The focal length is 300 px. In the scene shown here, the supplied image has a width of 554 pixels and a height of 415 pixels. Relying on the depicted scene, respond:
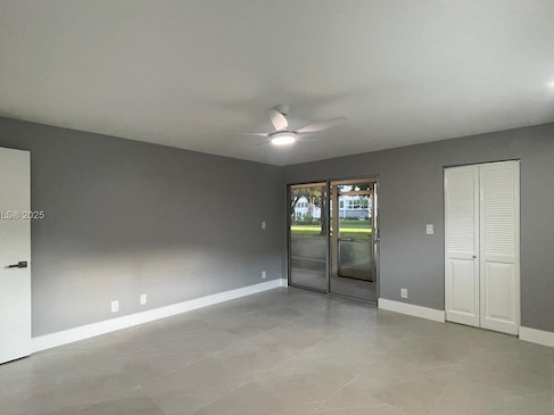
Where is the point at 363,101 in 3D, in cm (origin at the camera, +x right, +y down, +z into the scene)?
(76, -94, 274)

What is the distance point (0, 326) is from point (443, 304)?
201 inches

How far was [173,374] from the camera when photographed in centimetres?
262

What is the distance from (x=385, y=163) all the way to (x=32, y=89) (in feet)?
14.2

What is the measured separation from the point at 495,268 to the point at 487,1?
333 centimetres

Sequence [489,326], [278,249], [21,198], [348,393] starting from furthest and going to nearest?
[278,249] > [489,326] > [21,198] > [348,393]

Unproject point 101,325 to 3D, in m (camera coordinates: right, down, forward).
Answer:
(-2.15, 1.45, 3.53)

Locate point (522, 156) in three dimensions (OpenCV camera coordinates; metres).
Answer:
(2.82, -0.58, 3.63)

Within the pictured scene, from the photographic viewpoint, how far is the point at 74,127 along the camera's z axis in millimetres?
3381

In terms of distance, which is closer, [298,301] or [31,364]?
[31,364]

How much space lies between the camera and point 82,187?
11.4 ft

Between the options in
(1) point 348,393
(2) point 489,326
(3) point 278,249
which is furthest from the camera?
(3) point 278,249

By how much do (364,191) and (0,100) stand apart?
5.31m

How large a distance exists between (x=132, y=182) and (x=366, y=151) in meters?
3.51

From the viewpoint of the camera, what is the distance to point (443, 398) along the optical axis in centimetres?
235

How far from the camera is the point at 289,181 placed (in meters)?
6.06

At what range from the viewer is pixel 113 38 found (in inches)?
67.4

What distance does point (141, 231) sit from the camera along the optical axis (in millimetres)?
3994

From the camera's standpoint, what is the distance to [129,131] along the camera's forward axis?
3.56 m

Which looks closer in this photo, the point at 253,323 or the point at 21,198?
the point at 21,198

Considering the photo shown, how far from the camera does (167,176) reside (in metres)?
4.30

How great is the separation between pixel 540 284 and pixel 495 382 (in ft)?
4.97

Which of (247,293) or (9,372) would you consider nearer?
(9,372)
